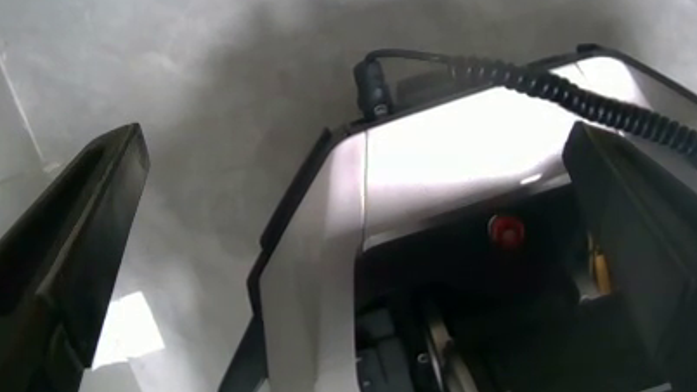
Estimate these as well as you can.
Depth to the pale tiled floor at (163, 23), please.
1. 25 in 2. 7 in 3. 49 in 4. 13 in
1.
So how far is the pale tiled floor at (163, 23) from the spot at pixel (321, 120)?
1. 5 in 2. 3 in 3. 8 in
3.
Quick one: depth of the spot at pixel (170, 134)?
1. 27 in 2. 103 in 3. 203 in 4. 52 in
1.
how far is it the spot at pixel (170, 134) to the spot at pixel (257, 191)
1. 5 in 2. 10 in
1.
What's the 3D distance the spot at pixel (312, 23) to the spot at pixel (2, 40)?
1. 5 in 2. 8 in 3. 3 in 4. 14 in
4.
